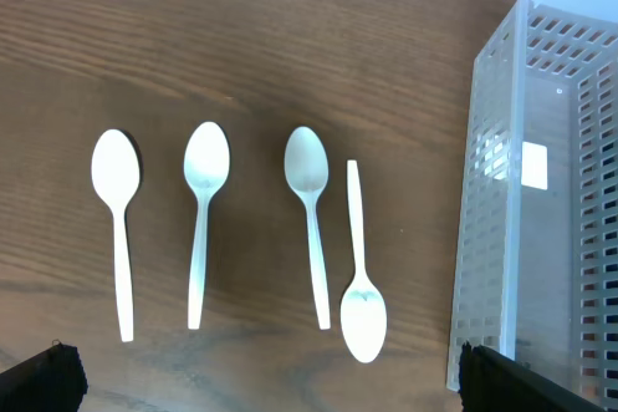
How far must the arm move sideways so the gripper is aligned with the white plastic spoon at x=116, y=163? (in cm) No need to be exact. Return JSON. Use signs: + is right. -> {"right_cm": -12}
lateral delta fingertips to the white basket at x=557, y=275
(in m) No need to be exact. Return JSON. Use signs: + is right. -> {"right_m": 0.25}
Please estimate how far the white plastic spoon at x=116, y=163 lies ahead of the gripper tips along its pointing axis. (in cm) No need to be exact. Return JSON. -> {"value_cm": 25}
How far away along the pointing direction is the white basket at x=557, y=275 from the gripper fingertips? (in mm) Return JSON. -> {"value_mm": 221}
